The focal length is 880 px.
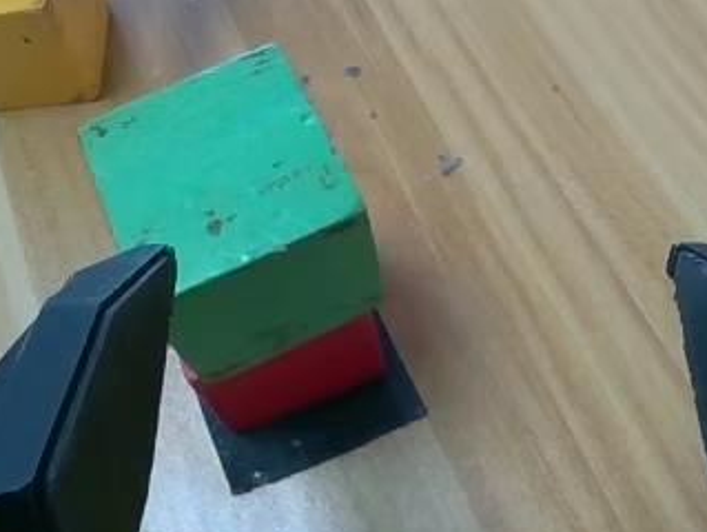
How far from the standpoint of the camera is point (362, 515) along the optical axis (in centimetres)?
20.3

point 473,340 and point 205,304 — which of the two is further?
point 473,340

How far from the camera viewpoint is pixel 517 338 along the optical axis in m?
0.218

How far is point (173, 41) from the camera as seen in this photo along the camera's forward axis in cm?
27.7

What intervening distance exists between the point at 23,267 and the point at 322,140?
4.92 inches

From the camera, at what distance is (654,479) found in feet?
0.653

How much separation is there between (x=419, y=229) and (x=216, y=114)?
0.277 ft

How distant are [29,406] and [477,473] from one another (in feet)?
0.440

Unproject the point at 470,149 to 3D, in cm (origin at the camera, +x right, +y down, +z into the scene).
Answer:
(3.3, -3.3, 24.4)

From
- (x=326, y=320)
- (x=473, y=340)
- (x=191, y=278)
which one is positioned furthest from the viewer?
(x=473, y=340)

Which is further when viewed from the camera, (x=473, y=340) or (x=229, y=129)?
(x=473, y=340)

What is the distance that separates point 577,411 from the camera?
0.682 feet

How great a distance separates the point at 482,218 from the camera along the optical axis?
234 mm

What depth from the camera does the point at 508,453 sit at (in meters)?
0.205

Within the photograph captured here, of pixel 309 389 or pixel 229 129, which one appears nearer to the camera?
pixel 229 129

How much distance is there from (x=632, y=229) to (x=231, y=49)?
13.3 centimetres

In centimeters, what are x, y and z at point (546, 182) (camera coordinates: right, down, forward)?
(5.2, -2.3, 23.6)

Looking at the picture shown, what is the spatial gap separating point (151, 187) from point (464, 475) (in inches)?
3.93

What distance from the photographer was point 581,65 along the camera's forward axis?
253 millimetres

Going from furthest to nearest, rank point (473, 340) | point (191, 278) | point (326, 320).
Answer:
point (473, 340) > point (326, 320) > point (191, 278)

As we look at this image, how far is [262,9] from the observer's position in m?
0.277

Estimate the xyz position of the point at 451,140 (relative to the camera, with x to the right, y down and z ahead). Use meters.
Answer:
(0.027, -0.036, 0.246)

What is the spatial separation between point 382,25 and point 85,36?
0.092 m
